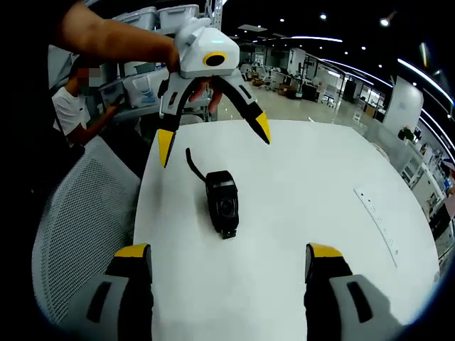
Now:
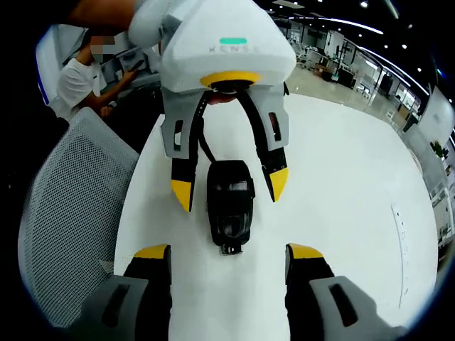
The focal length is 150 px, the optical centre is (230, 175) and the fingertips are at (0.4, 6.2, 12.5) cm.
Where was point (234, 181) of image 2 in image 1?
[223, 181]
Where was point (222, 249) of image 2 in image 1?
[221, 235]
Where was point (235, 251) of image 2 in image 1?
[231, 235]
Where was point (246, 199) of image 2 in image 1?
[233, 190]
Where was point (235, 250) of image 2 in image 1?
[230, 233]
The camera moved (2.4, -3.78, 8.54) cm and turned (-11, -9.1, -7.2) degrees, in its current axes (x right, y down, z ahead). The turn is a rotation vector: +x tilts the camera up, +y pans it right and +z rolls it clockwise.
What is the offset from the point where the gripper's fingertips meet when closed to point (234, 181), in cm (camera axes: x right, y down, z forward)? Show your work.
Same point in image 1: (223, 181)
Lens distortion: small
Corrected for the turn = (223, 181) rotated by (11, 9.1, 7.2) degrees = (248, 153)
Disparity in y = 153 - 181 = -28 px
Pixels from centre = 153 - 175 = -22 px
Depth = (focal length * move down - pixels from centre * move ahead) / disparity = (150 * (-3.78) - (-22) * 8.54) / (-28) = (-567 - (-187.88)) / (-28) = -379.12 / (-28) = 13.5 cm
Right of the camera = (x - centre x) * depth / focal length = (234 - 230) * 13.5 / 150 = 0.4 cm
Down from the camera = (y - centre y) * depth / focal length = (181 - 175) * 13.5 / 150 = 0.5 cm
From the fingertips = (right, down, depth) - fingertips = (0.4, 0.5, 13.5) - (0.4, 6.2, 12.5) = (0.0, -5.7, 1.0) cm
Between the fingers? no
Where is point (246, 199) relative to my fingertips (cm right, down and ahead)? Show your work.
Same point in image 1: (233, 190)
Lens distortion: small
Corrected for the turn = (233, 190) rotated by (11, 9.1, 7.2) degrees = (257, 163)
Disparity in y = 163 - 199 = -36 px
Pixels from centre = 163 - 175 = -12 px
Depth = (focal length * move down - pixels from centre * move ahead) / disparity = (150 * (-3.78) - (-12) * 8.54) / (-36) = (-567 - (-102.48)) / (-36) = -464.52 / (-36) = 12.9 cm
Right of the camera = (x - centre x) * depth / focal length = (246 - 230) * 12.9 / 150 = 1.4 cm
Down from the camera = (y - centre y) * depth / focal length = (199 - 175) * 12.9 / 150 = 2.1 cm
From the fingertips = (right, down, depth) - fingertips = (1.4, 2.1, 12.9) - (0.4, 6.2, 12.5) = (1.0, -4.1, 0.4) cm
Between the fingers? no
